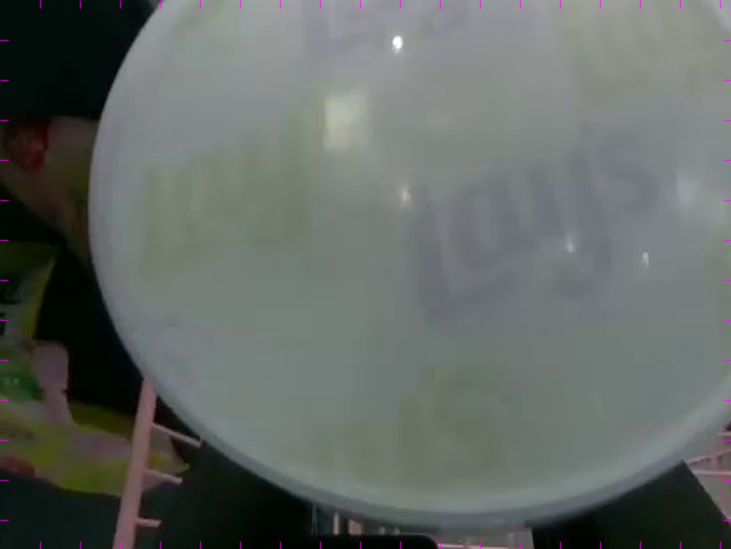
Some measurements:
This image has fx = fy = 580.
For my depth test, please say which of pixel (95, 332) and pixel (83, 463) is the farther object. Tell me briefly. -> Looks like pixel (95, 332).
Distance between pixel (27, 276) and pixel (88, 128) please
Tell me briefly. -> Roughly 0.235 metres in a straight line.
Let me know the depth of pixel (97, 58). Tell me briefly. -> Maybe 0.368 metres.
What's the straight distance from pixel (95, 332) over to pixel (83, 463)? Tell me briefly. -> approx 0.161 metres
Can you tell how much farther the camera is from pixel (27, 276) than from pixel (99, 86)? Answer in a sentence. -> Pixel (27, 276) is 0.166 metres farther back.
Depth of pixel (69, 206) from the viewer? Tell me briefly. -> Somewhere near 0.407 metres.
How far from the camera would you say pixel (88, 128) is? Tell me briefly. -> Depth: 0.388 metres.
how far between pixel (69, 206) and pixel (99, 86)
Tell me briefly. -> About 0.085 metres apart.
